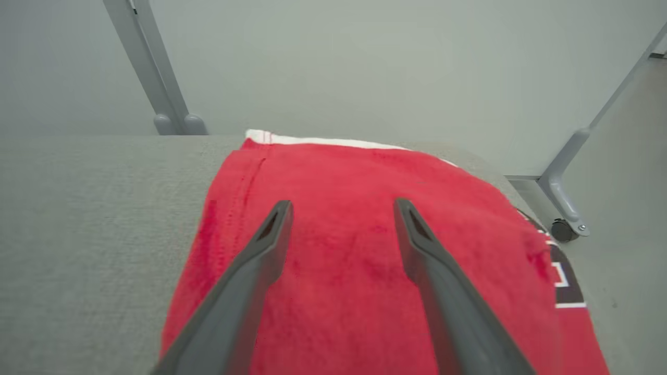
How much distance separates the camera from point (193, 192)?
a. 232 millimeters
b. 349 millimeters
a

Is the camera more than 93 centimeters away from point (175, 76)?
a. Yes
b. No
b

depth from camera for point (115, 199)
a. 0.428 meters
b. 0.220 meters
b

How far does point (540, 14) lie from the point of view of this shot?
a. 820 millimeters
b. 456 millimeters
b

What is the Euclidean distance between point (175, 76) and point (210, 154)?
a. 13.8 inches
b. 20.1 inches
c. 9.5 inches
a

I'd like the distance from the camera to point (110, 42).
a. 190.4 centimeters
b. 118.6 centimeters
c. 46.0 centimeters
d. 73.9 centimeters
c

